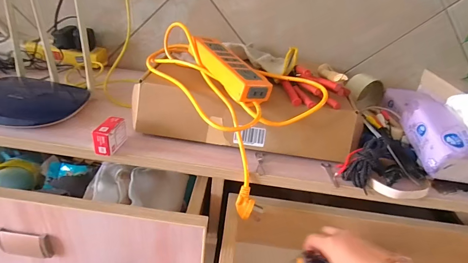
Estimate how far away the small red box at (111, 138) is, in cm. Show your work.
Endpoints: (110, 116), (110, 156)
True size ≈ 6.0 cm
Apparent size = 156 - 116 = 40 px
Focal length ≈ 290 px
Distance from the camera = focal length · true size / apparent size = 290 · 6.0 / 40 = 43.5 cm
